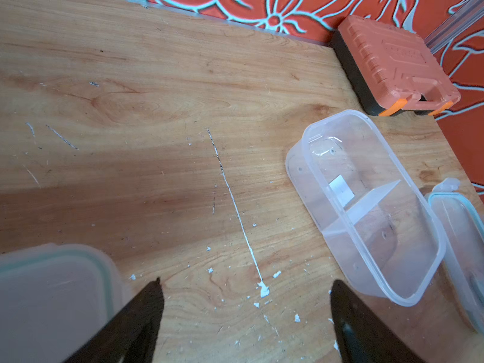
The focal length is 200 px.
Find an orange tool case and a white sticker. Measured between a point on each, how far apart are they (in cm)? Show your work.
Orange tool case: at (399, 80), depth ≈ 36.0 cm
White sticker: at (338, 184), depth ≈ 29.5 cm
Offset across the image ≈ 21.9 cm
Depth offset = 36.0 - 29.5 = 6.5 cm
Straight-line distance = sqrt(offset across the image^2 + depth offset^2) = sqrt(21.9^2 + 6.5^2) = 22.8 cm
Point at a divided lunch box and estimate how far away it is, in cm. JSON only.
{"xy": [378, 224], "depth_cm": 29.6}
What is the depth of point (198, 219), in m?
0.205
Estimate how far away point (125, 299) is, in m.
0.162
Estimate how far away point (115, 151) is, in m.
0.199
